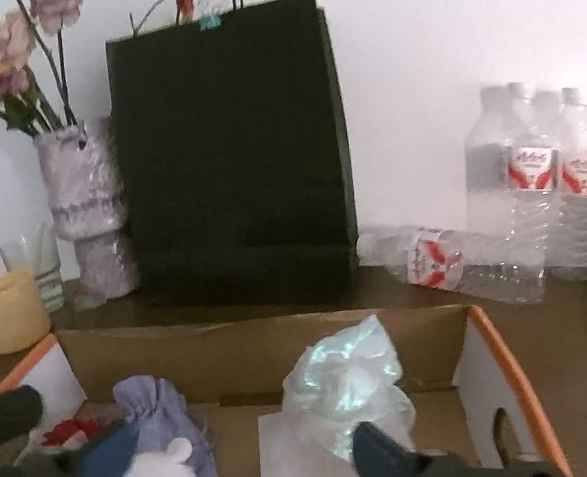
Check if the point at x=261, y=100 is closer to camera than the point at x=555, y=446. no
How much distance separates the camera from the point at x=568, y=136, in cm? 43.7
Which sits in front relative to the camera, the point at x=284, y=178 or the point at x=253, y=396? point at x=253, y=396
Straight-line distance, the point at x=261, y=100 to the point at x=555, y=446, in cm? 39.1
Estimate how far the point at x=284, y=178 lies from the point at x=97, y=139 in the physical scene. I need it in cm. 24.5
Looking at this photo, what's the depth of the point at x=536, y=358, in cm? 34.0
Tell me the distance from the viewpoint to the point at x=97, y=139. I need it in cm. 51.1
